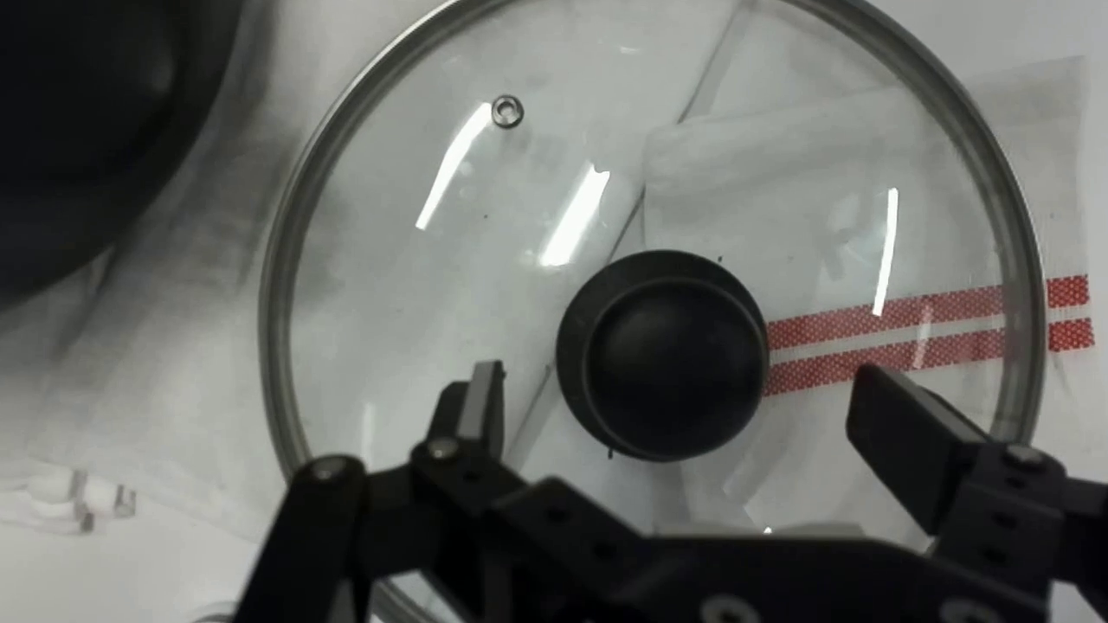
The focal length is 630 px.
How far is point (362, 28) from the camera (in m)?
0.211
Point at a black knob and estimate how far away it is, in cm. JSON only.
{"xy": [663, 349], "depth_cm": 16.5}
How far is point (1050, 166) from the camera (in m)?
0.216
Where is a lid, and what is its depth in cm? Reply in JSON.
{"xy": [663, 200], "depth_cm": 21.2}
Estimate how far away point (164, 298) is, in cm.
21.4
